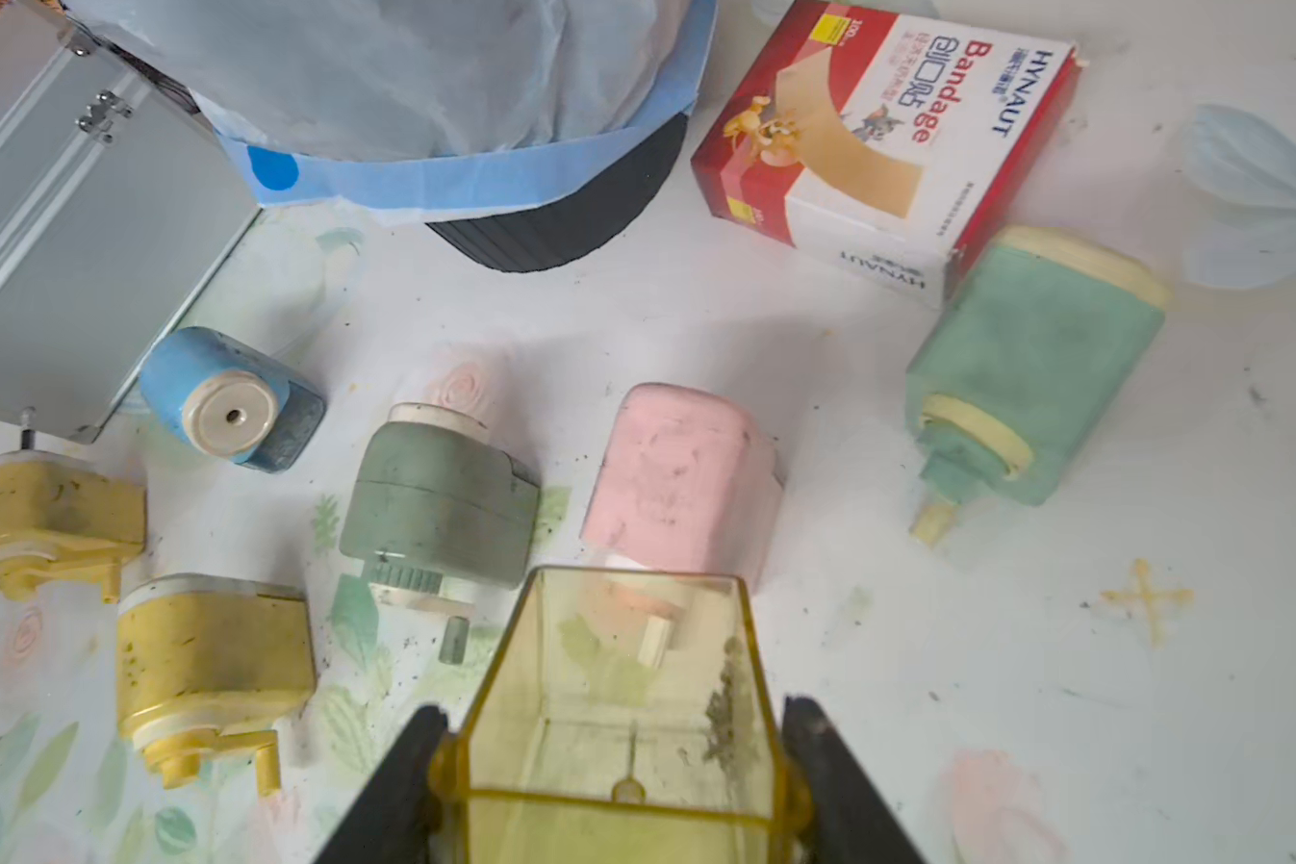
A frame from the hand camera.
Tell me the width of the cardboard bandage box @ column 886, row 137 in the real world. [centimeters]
Roughly 13.2cm
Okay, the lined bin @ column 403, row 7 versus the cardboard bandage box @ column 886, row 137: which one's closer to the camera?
The lined bin
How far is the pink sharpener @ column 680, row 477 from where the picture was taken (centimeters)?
Roughly 22.7cm
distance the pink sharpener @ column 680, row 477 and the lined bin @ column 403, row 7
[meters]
Roughly 0.177m
